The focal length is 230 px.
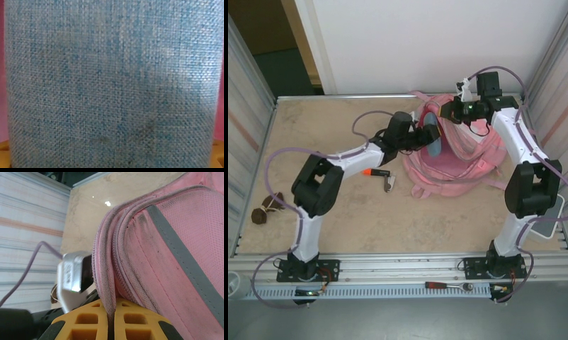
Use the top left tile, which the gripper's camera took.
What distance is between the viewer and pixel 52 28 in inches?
2.24

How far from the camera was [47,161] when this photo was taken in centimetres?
6.4

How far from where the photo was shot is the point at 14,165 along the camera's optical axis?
6.9 cm

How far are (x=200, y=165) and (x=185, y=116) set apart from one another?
0.051 feet

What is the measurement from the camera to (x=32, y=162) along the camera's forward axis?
65 mm

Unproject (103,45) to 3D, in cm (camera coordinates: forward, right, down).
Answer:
(5.7, -0.2, -1.0)

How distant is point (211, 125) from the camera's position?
6.4 cm

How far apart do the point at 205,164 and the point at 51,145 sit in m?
0.043

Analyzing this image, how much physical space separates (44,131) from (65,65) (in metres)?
0.019

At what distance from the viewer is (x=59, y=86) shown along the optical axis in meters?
0.059

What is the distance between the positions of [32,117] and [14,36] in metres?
0.023

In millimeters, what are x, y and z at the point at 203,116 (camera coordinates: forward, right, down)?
(61, 24, 9)

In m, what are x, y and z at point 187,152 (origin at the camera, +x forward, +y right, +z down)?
(0.062, 0.020, 0.018)

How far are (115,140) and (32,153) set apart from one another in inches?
0.94

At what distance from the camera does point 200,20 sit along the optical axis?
0.184 feet

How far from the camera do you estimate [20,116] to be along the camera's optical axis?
6.3cm

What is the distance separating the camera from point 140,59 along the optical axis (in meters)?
0.057
